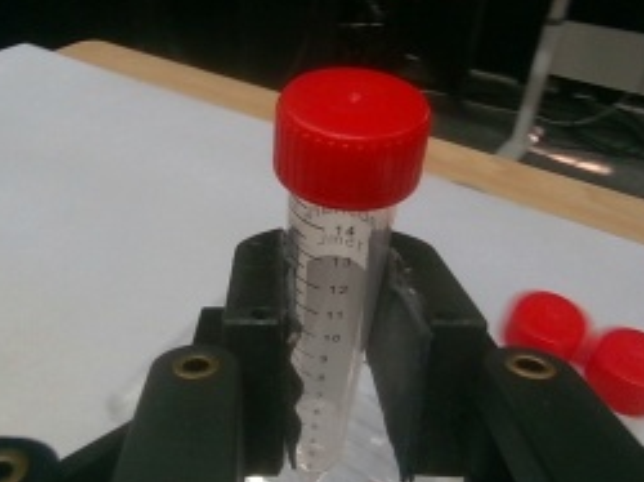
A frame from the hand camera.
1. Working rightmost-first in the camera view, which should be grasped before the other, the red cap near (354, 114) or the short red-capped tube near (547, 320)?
The short red-capped tube.
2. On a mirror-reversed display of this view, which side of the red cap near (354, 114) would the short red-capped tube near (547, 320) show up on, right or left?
Left.
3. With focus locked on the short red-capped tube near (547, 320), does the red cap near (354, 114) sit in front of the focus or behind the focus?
In front of the focus.
